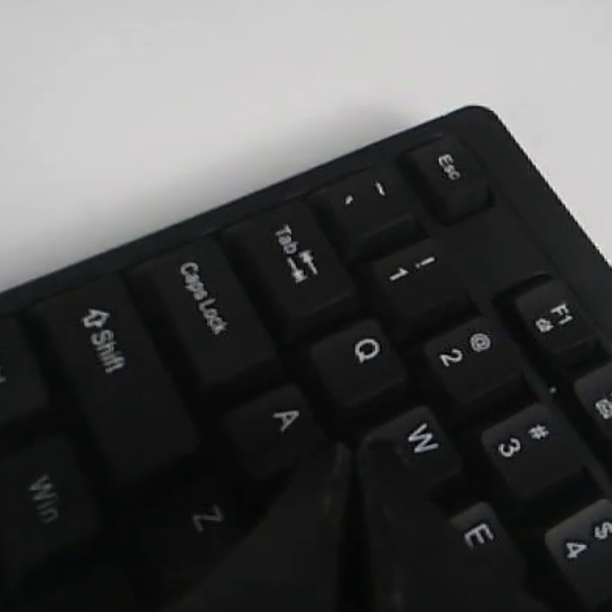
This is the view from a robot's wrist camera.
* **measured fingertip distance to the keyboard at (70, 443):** 5 centimetres
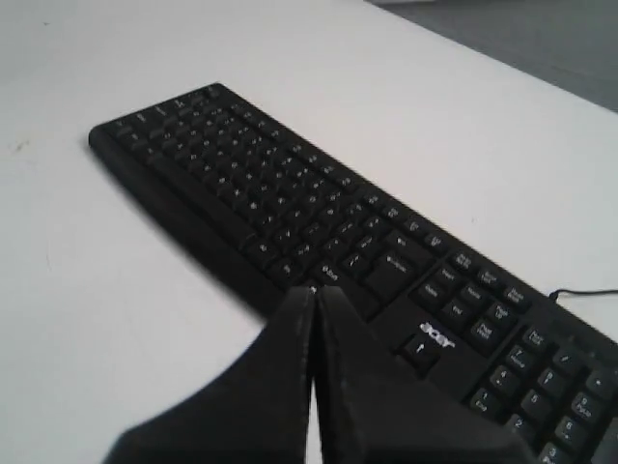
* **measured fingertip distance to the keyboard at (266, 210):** 24 centimetres
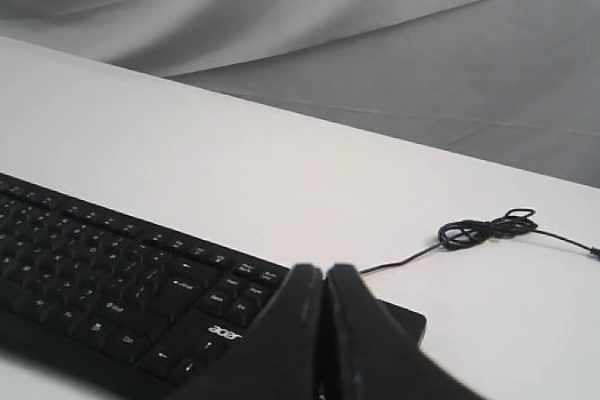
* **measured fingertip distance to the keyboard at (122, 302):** 30 centimetres
